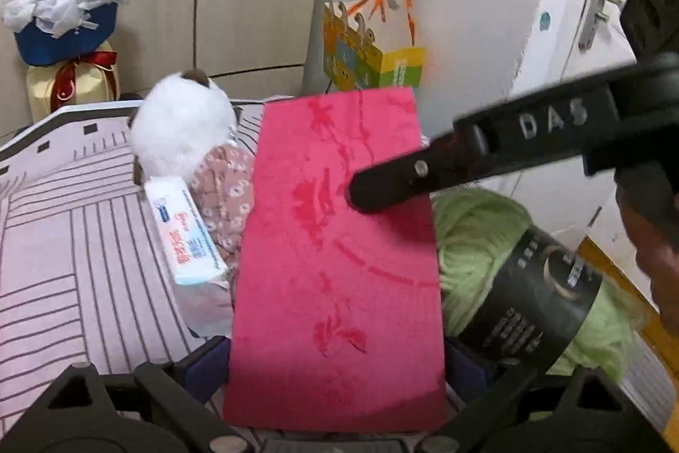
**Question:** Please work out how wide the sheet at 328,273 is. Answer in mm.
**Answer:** 85 mm

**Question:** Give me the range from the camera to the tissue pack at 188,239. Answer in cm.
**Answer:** 14.7 cm

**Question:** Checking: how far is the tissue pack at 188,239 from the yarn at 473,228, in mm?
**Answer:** 123 mm

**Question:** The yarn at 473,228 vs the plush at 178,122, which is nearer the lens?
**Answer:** the yarn

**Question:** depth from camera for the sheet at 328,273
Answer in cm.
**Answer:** 15.0 cm

